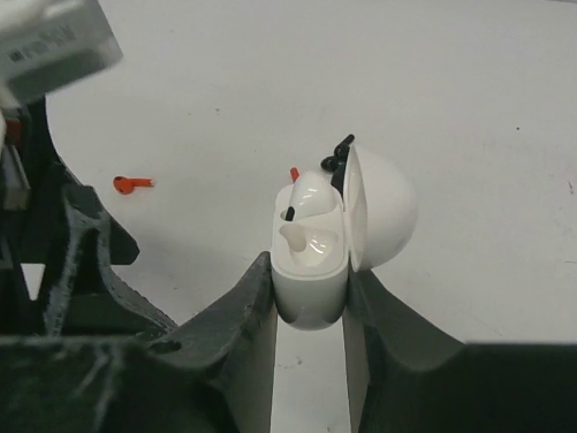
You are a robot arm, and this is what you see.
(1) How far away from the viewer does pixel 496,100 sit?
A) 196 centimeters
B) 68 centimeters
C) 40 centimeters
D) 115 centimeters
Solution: C) 40 centimeters
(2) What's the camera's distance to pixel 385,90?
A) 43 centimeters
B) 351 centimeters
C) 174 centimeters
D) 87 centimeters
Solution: A) 43 centimeters
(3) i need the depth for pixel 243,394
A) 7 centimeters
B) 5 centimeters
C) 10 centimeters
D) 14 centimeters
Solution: A) 7 centimeters
